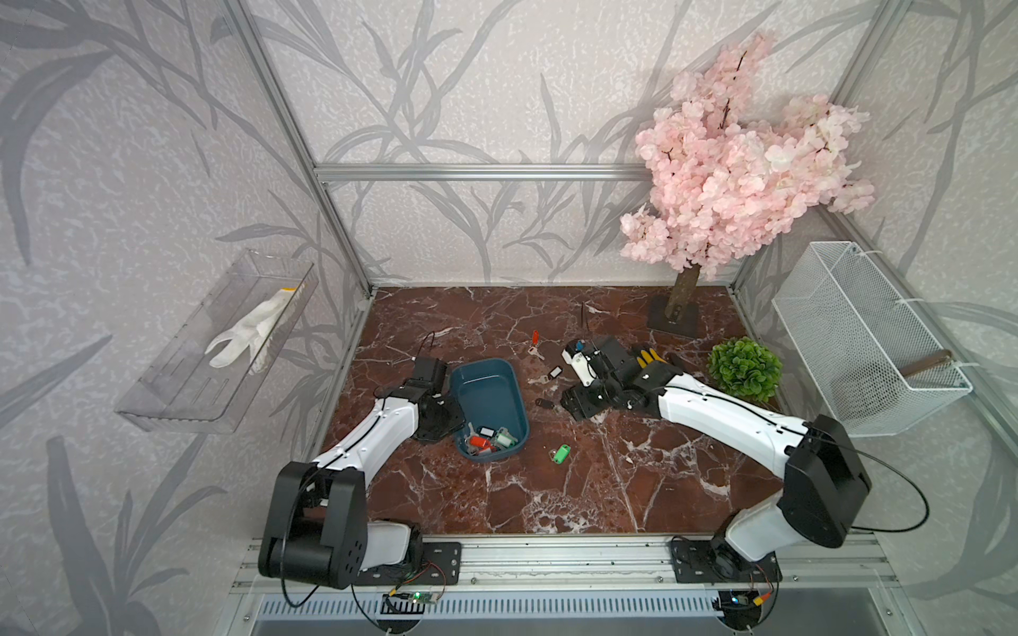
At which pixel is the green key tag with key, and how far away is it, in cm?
(560, 456), 88.8 cm
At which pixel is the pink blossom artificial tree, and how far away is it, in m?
(729, 167), 0.629 m
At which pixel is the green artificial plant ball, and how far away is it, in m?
(746, 363), 0.877 m
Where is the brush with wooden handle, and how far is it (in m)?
(947, 356), 0.606 m
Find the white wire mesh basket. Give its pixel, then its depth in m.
(883, 376), 0.617 m
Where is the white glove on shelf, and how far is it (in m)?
(256, 332), 0.644 m
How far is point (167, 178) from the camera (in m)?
0.603
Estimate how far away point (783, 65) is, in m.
0.810
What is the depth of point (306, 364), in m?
0.973
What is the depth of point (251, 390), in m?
0.630
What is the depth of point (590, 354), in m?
0.668
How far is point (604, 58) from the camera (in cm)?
79.7
